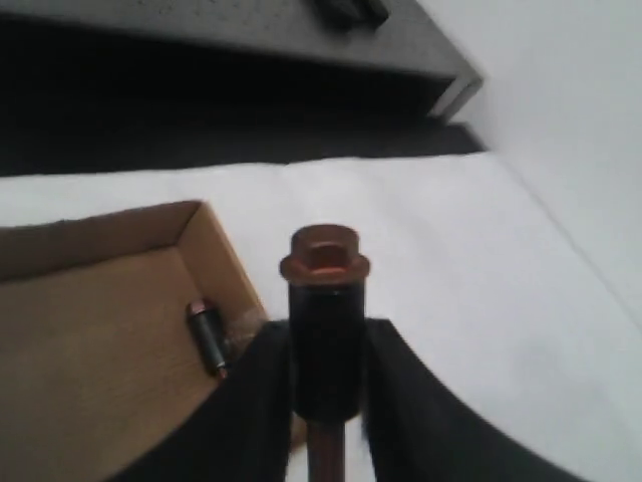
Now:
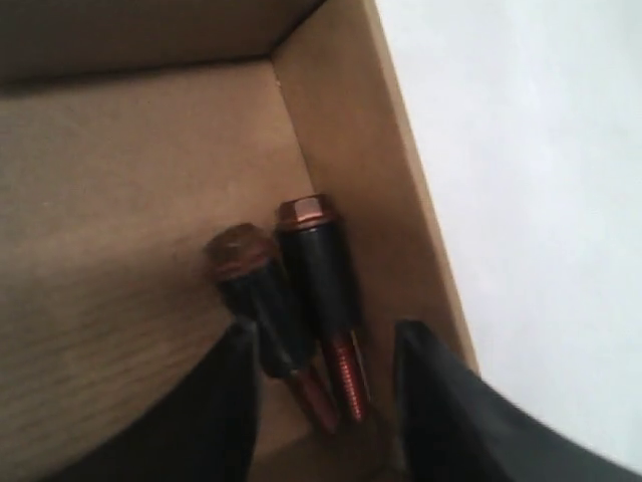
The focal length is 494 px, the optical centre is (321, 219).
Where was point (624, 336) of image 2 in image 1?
[472, 373]
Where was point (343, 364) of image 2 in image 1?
hidden
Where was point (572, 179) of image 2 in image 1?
[408, 270]
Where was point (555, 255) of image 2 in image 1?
[405, 320]
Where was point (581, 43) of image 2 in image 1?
[399, 189]
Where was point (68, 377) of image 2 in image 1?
[85, 407]
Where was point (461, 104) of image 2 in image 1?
hidden
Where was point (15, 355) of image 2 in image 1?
[55, 395]
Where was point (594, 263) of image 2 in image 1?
[436, 323]
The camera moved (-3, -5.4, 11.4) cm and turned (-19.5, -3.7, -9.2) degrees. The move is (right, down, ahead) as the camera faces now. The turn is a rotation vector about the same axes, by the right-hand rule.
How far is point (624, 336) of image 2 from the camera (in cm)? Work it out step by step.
Same point in image 1: (472, 373)
Lens distortion: small
Without the rotation = (472, 373) rotated by (19.5, 3.7, 9.2) degrees = (486, 226)
Disparity in x = 486 - 624 = -138 px
Pixels from centre = 486 - 321 = 165 px
Depth = (focal length * move right - pixels from centre * move ahead) / disparity = (494 * (-3) - 165 * 11.4) / (-138) = (-1482 - 1881) / (-138) = -3363 / (-138) = 24.4 cm
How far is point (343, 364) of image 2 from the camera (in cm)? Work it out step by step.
Same point in image 1: hidden, so can't triangulate
Depth by eye ~ 15.9 cm
